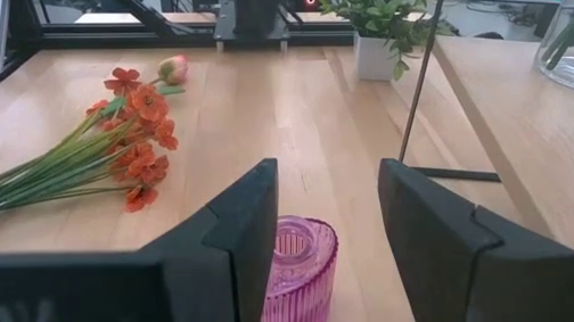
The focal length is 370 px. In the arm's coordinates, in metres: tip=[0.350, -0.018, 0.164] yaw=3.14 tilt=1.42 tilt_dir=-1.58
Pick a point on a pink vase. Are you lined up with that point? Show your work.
Pink vase: pixel (300, 265)
Where the gripper would land, going straight down: below the picture
Offset right in the picture ≈ -0.007 m
Offset up in the picture ≈ 0.051 m
Picture right, in the arm's axes = (cos(yaw), sin(yaw)) = (cos(3.14), sin(3.14)) = (-1.000, 0.002)
Picture up, in the arm's axes = (-sin(yaw), cos(yaw)) = (-0.002, -1.000)
Move = offset right × picture right + offset up × picture up = -0.007 × (-1.000, 0.002) + 0.051 × (-0.002, -1.000) = (0.007, -0.051) m
Target = tip + move = (0.350, -0.018) + (0.007, -0.051) = (0.357, -0.069) m
Length of the move = √(0.007² + (-0.051)²) = 0.051 m
Lined up (within 0.02 m)? 0.051 ≥ 0.02, so no
